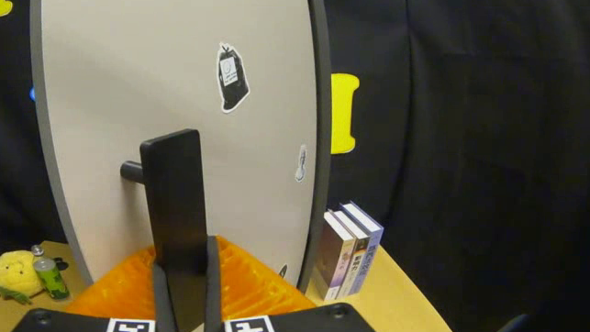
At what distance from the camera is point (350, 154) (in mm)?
992

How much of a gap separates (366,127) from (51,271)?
0.992m

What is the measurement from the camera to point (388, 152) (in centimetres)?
102.6

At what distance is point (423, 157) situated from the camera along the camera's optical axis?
3.297ft

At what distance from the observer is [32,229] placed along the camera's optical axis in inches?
26.61

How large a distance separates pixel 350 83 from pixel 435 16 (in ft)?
1.350

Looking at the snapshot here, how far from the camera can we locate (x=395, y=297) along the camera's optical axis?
687 mm

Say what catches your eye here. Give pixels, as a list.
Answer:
- black flat door handle [174, 204]
- orange ribbed mat [249, 291]
- tall pale grey cabinet door [174, 48]

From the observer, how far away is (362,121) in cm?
95.9

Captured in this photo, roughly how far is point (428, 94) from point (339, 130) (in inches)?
13.86

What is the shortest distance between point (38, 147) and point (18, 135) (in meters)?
0.080

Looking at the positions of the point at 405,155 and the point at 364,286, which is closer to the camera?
the point at 364,286

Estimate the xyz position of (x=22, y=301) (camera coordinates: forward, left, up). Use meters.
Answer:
(0.435, 0.582, -0.438)

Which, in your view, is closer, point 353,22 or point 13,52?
point 13,52

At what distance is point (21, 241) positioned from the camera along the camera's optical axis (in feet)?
2.181

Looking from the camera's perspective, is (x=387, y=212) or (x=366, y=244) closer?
(x=366, y=244)

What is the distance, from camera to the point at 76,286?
0.575 m

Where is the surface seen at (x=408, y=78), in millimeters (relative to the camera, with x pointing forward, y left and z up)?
(953, -414, 311)
